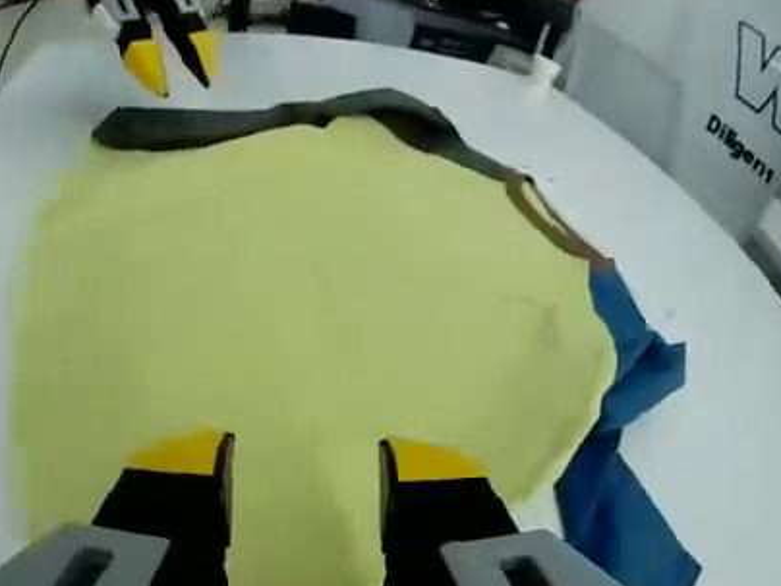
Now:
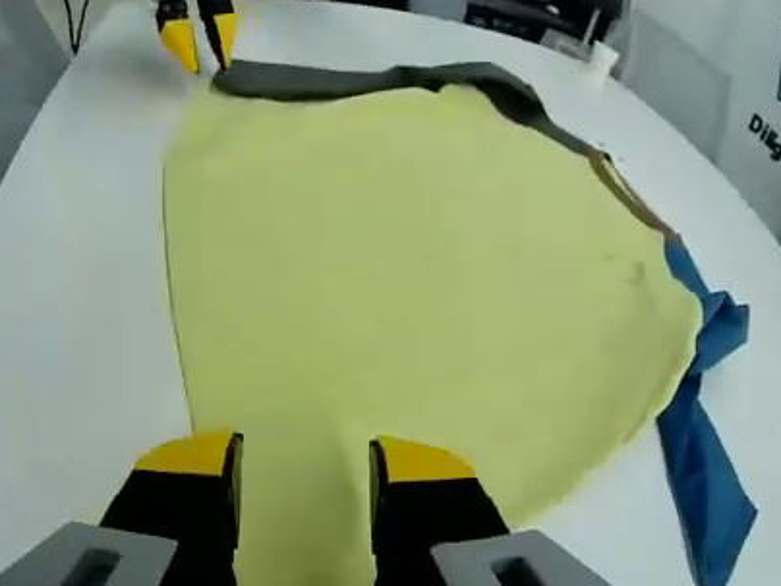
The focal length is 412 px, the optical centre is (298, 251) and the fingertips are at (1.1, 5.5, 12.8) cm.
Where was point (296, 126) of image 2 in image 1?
[192, 168]
